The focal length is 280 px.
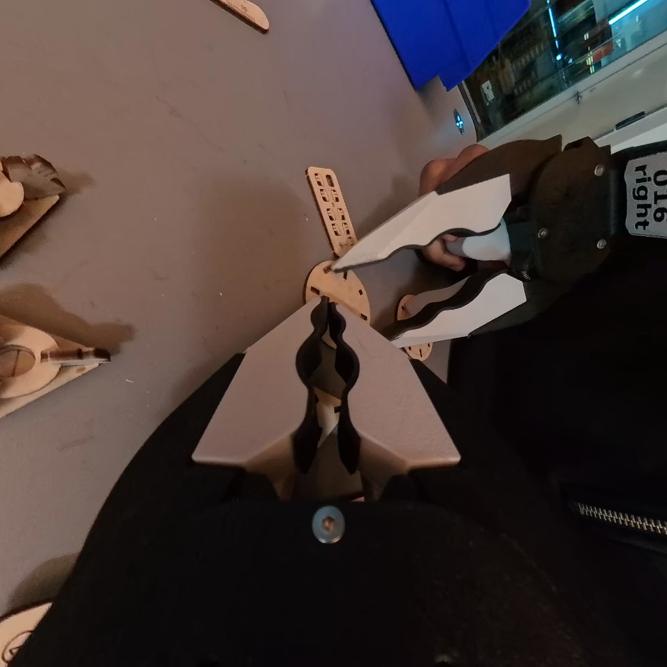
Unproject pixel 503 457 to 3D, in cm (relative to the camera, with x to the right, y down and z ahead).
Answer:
(4.0, 2.9, 6.6)

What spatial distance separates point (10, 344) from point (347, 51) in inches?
11.01

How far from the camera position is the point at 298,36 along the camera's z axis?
176 mm

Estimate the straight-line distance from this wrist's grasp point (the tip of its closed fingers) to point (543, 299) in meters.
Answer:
0.129

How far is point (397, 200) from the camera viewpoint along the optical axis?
0.236 m

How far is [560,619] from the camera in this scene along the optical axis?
40 mm

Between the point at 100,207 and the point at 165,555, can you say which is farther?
the point at 100,207

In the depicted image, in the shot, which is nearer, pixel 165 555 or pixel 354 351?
pixel 165 555

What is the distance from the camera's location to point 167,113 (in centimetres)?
11.1

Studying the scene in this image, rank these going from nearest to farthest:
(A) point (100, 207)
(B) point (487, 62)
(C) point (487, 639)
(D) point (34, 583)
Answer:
(C) point (487, 639), (D) point (34, 583), (A) point (100, 207), (B) point (487, 62)

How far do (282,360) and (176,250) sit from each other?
0.060m

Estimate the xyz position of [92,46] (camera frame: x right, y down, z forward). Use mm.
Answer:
(-83, -99, 97)

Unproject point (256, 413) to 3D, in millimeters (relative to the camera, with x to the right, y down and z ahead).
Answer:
(-21, 22, 76)

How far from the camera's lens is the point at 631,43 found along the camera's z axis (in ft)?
9.708

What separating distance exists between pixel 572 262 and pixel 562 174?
49 millimetres

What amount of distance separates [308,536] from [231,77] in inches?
7.36

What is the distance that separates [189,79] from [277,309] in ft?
0.343

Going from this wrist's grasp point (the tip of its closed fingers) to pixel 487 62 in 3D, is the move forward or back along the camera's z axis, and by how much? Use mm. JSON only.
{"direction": "forward", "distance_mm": 3222}

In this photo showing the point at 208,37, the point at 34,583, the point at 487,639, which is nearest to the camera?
the point at 487,639

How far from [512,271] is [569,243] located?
31 mm

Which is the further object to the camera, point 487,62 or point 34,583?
point 487,62

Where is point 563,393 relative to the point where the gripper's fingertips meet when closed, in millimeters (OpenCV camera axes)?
(175, 60, 60)

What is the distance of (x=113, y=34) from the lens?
0.102 m

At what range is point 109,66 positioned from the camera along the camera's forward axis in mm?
100

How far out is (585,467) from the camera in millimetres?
190

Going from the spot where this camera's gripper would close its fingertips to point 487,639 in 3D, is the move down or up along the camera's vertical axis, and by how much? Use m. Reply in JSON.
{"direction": "down", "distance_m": 0.056}

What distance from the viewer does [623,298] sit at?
0.208m
